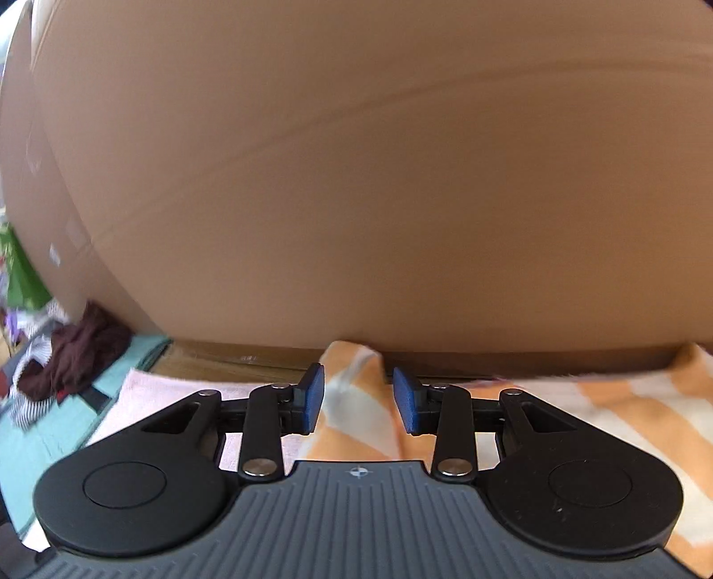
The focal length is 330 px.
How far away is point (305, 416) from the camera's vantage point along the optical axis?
0.307ft

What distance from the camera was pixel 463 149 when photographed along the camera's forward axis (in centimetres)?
9.9

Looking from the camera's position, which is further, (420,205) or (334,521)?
(420,205)

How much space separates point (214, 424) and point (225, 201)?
0.371 ft

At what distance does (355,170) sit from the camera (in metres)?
0.118

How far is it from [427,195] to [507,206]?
0.030m

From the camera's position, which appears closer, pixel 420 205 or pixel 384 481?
pixel 384 481

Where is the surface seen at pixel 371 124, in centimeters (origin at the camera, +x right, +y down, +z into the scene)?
(0.4, -5.8, 10.3)

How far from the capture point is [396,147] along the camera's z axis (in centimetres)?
10.7

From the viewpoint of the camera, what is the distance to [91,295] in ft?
1.266

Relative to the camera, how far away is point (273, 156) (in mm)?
124

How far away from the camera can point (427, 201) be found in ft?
0.385

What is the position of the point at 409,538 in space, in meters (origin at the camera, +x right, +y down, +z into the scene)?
(0.007, 0.036, 0.039)

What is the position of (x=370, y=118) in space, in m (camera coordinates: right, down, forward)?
(0.003, -0.059, 0.102)

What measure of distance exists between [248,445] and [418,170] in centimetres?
9.9

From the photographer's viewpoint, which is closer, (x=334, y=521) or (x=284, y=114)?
(x=334, y=521)

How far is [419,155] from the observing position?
0.106m

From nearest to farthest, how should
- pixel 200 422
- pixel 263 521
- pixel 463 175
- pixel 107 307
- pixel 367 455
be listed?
pixel 263 521, pixel 200 422, pixel 463 175, pixel 367 455, pixel 107 307

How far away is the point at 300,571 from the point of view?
0.033 meters

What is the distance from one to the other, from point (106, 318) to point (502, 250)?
0.548 metres

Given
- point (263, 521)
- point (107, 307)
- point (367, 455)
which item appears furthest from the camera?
point (107, 307)

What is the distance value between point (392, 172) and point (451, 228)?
31mm

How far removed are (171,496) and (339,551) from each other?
30 millimetres
